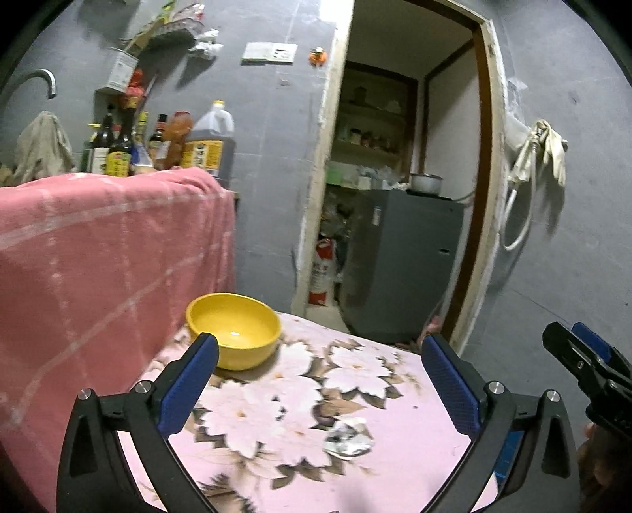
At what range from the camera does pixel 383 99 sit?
5.505ft

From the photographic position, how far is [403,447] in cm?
21.8

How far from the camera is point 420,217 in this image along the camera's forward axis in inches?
43.21

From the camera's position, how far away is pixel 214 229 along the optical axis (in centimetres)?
45.5

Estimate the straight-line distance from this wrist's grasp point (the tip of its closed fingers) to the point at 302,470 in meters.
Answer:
0.17

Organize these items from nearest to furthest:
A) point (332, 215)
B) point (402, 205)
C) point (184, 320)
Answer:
point (184, 320) → point (402, 205) → point (332, 215)

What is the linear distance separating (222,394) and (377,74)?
235.5 centimetres

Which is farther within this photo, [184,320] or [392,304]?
[392,304]

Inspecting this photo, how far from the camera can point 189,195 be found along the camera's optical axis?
0.33m

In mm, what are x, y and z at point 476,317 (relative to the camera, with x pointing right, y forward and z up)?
(670, 846, -216)

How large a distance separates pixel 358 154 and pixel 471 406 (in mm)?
2080

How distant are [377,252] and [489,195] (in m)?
0.58

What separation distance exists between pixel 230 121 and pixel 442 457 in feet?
2.55

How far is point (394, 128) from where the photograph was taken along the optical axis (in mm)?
1761

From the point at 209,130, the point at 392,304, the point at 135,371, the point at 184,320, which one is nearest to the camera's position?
the point at 135,371

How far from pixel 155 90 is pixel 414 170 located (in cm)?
183.8

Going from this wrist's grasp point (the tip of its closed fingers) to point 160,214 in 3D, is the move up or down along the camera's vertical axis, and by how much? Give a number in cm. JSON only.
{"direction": "up", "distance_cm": 10.2}

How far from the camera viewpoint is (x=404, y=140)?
1751 mm

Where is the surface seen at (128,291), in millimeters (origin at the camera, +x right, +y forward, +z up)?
(-210, 209, -29)

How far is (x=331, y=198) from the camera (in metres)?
1.78

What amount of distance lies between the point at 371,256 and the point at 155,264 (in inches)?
41.39

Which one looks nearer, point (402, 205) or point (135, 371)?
point (135, 371)

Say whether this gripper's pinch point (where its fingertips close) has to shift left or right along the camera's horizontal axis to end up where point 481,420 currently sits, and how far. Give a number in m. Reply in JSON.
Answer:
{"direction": "right", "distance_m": 0.051}

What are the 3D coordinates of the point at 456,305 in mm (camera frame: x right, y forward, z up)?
(606, 924, -172)

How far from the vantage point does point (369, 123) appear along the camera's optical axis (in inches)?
69.38

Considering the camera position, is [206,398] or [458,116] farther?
[458,116]

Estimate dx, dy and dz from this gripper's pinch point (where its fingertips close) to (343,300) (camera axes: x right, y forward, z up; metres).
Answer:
(0.169, 1.440, -0.189)
